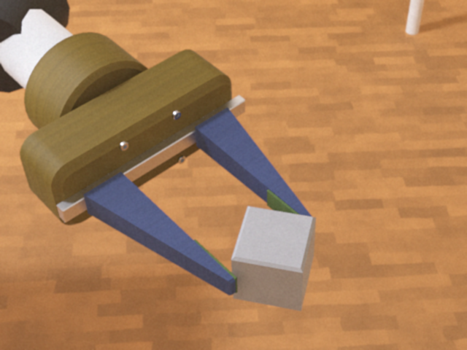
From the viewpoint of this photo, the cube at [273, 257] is 0.38 m away.
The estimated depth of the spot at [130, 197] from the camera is 0.42 m.
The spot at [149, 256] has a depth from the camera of 1.38 m.
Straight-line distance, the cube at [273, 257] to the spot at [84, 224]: 1.08 m.
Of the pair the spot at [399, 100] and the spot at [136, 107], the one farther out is the spot at [399, 100].
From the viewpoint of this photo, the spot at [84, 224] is 1.43 m away.
